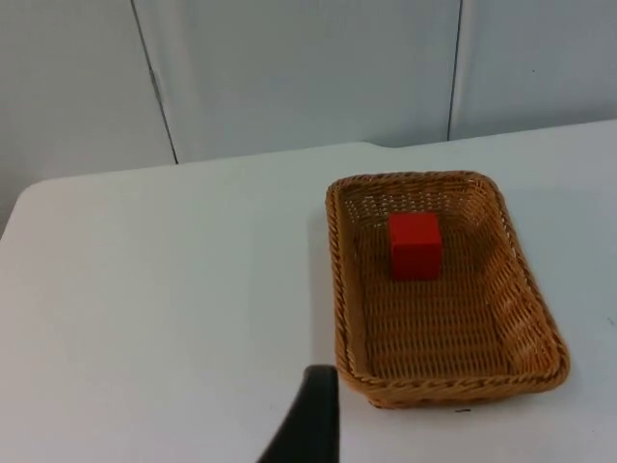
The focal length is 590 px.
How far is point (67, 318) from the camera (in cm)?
63.8
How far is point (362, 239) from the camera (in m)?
0.684
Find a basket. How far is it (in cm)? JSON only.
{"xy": [466, 337], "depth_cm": 57.0}
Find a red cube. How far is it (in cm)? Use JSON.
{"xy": [416, 246], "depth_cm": 59.6}
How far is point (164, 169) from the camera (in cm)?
84.5
